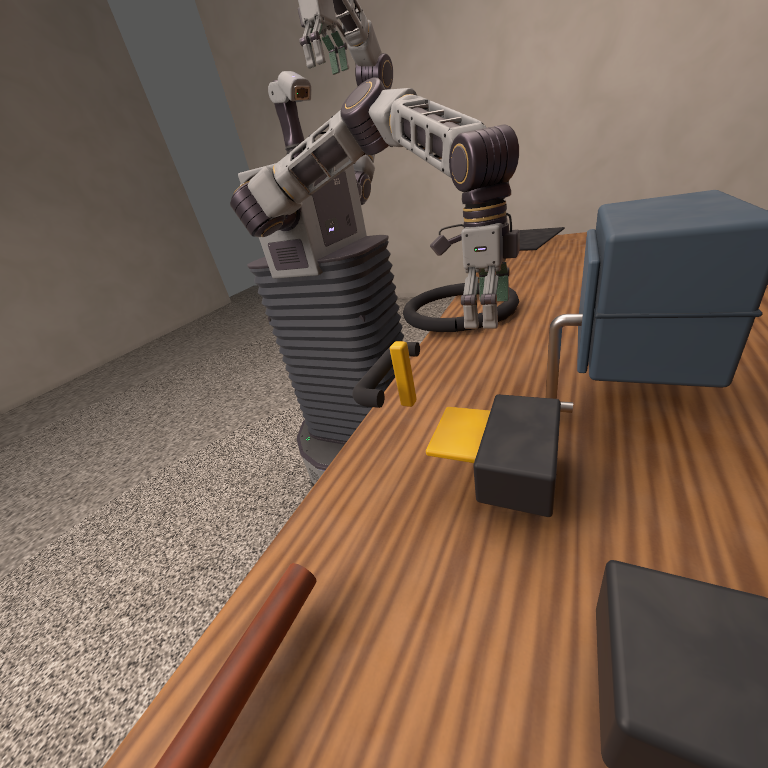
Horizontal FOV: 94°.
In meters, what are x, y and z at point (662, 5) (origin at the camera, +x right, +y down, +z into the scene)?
(1.659, -2.255, 2.113)

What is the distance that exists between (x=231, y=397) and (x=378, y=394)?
2.438m

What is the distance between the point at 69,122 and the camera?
335.7 cm

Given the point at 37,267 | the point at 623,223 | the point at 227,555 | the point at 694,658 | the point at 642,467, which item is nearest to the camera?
the point at 694,658

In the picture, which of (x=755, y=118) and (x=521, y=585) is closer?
(x=521, y=585)

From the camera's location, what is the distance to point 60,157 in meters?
3.316

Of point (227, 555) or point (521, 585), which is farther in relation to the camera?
point (227, 555)

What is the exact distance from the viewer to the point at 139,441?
227.2 cm

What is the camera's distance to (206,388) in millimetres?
2771

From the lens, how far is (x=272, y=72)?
3187 mm

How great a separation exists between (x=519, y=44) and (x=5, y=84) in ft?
13.571

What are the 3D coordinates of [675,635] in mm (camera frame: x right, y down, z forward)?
(172, 148, 209)

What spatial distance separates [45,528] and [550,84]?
4053 millimetres

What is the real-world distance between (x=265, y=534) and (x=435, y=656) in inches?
52.01

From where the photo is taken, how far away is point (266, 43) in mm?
3084

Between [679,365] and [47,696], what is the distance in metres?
1.812

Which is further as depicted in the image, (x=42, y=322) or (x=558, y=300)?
(x=42, y=322)

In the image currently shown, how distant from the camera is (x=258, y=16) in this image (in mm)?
3001

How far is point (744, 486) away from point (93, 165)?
16.777 ft

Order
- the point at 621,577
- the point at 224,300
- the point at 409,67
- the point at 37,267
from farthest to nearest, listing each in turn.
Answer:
1. the point at 224,300
2. the point at 37,267
3. the point at 409,67
4. the point at 621,577

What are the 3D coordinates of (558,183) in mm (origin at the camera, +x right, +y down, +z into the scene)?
(1361, -1563, 2767)

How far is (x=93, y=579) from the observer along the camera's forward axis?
4.671ft

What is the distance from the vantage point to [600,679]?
0.239 meters
